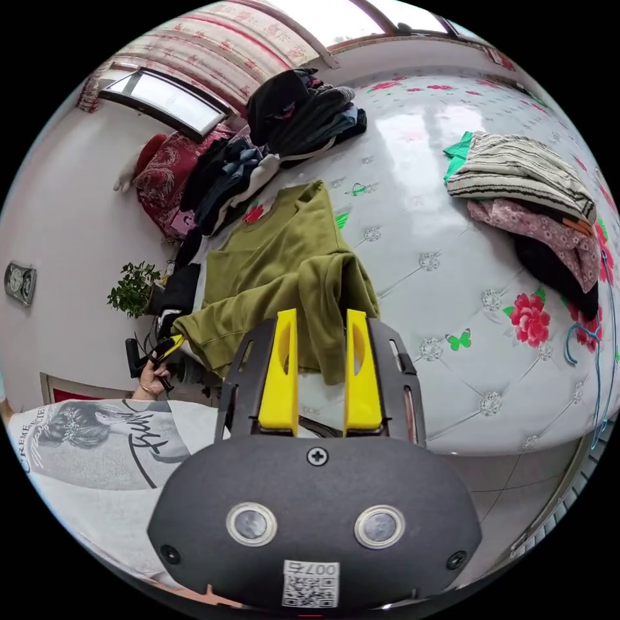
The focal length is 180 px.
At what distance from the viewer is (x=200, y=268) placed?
83.2 cm

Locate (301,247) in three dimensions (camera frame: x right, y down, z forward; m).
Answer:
(-0.019, -0.140, 0.349)

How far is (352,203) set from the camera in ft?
1.204

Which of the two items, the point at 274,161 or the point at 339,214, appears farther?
the point at 274,161

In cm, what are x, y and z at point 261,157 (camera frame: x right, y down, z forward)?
(-25.1, -81.8, 69.7)

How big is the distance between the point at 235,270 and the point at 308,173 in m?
0.418

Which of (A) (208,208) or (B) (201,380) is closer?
(A) (208,208)

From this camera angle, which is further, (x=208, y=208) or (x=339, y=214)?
(x=208, y=208)

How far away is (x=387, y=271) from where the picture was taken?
28.8 centimetres

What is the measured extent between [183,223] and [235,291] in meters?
1.111

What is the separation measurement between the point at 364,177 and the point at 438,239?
0.875ft

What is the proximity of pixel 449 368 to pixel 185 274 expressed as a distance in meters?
1.066

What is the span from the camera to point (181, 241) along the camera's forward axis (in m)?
1.196

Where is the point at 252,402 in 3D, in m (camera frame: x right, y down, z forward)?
(-0.023, 0.035, 0.066)

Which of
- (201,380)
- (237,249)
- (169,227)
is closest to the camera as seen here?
(237,249)

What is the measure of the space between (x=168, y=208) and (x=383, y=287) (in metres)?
1.704

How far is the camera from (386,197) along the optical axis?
32.0 cm

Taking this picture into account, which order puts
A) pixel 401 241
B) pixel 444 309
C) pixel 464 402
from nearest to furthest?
pixel 464 402 < pixel 444 309 < pixel 401 241

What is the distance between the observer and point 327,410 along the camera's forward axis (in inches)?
11.22

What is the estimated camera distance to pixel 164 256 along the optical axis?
1276 millimetres

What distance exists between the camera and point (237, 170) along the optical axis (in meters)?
0.572

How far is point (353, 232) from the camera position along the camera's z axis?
1.129 feet

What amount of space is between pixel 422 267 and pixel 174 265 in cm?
152.5
